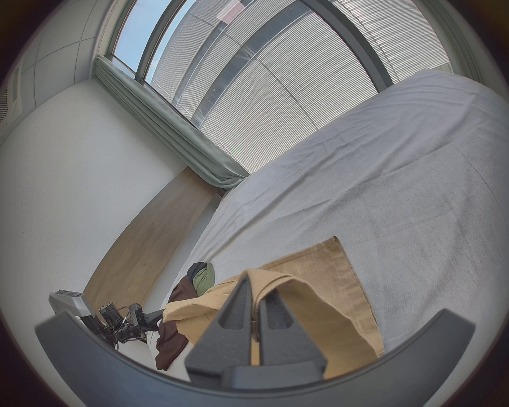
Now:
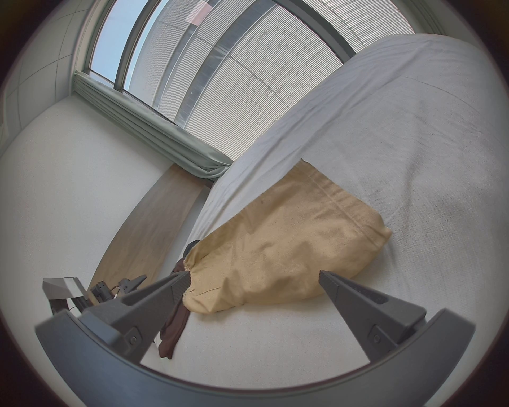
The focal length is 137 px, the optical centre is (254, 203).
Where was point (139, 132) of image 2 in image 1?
[156, 130]
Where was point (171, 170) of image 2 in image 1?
[184, 173]
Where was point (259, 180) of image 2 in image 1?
[277, 223]
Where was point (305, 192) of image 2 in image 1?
[328, 273]
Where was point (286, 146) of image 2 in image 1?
[311, 189]
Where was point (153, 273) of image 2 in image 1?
[154, 278]
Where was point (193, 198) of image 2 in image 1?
[203, 206]
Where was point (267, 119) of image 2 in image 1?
[290, 137]
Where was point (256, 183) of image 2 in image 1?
[273, 225]
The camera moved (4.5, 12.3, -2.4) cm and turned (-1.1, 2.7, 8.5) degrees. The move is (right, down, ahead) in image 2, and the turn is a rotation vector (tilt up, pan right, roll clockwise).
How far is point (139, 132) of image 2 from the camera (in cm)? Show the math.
Same point in image 1: (156, 130)
Lens distortion: too large to triangulate
Depth by eye ≈ 98.3 cm
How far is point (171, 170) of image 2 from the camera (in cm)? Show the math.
Same point in image 1: (184, 173)
Lens distortion: too large to triangulate
Depth by eye ≈ 118.1 cm
